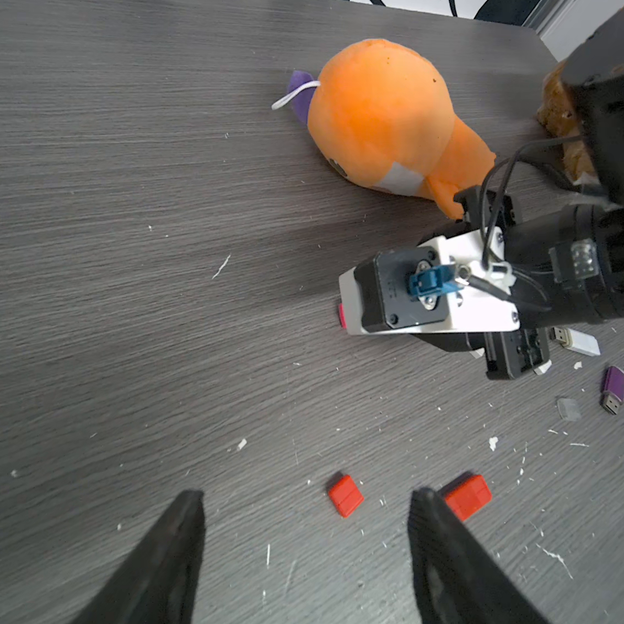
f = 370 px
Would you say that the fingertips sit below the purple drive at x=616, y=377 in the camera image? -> yes
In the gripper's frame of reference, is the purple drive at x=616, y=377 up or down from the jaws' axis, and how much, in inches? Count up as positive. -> -5.0
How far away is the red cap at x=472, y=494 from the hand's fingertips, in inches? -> 8.2
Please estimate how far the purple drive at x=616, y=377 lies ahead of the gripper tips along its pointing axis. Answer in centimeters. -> 21.9
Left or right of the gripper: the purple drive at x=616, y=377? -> right
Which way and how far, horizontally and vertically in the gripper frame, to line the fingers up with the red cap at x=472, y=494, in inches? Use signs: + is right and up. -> 4.6, -5.3
